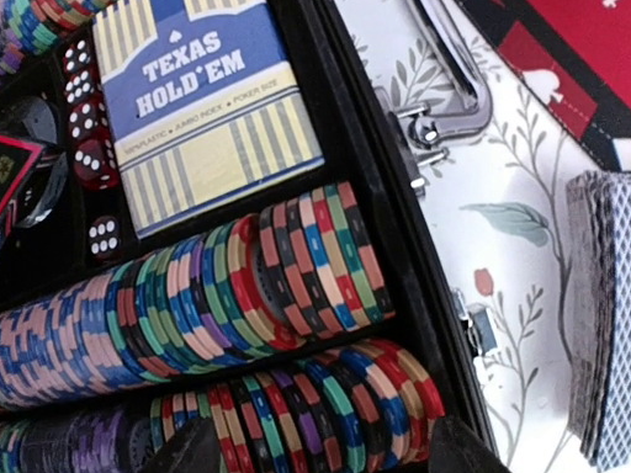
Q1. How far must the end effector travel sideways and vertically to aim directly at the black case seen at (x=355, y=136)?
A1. right 0.8 cm; up 6.3 cm

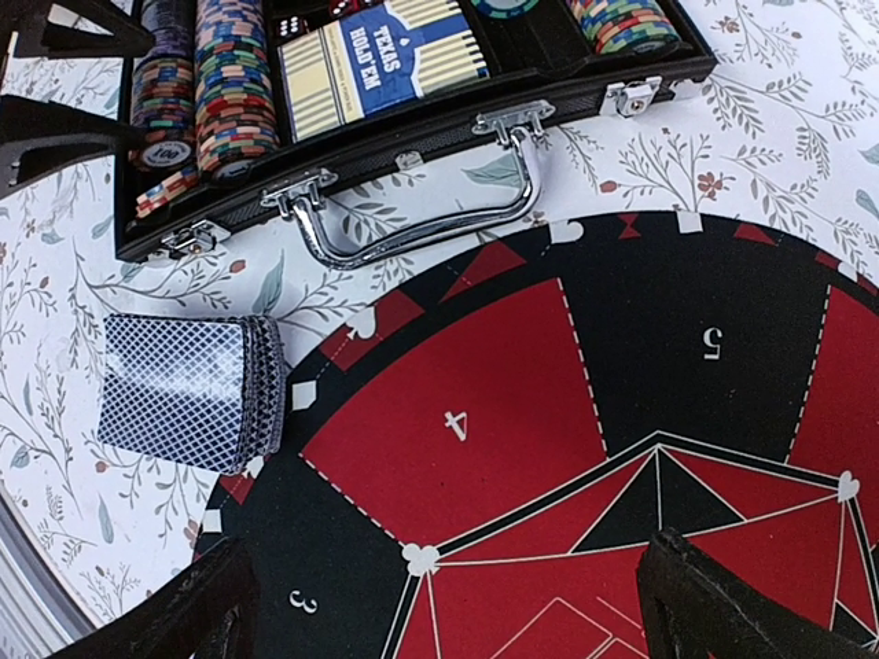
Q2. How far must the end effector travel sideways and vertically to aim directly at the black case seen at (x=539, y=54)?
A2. right 4.7 cm; up 12.3 cm

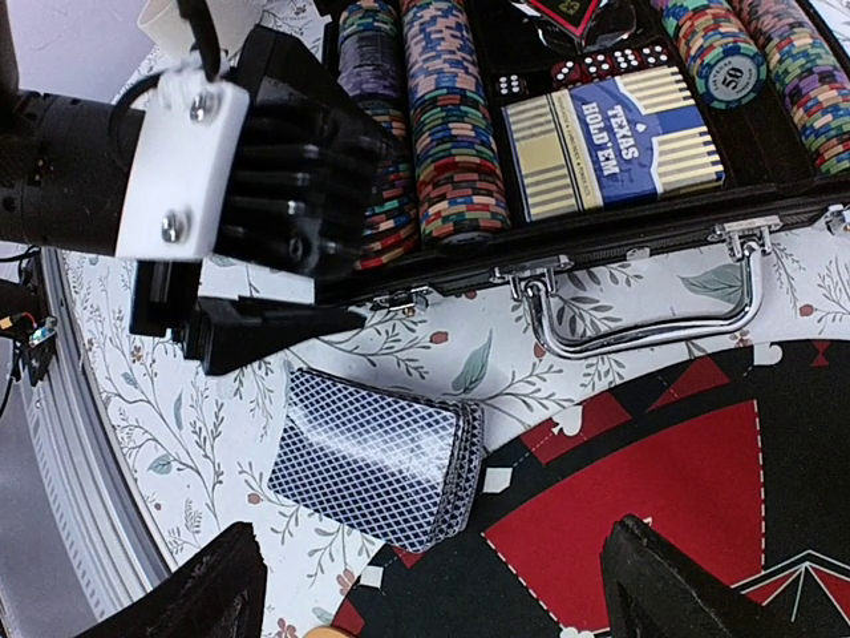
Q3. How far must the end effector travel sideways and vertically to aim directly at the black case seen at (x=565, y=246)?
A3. right 5.3 cm; up 3.9 cm

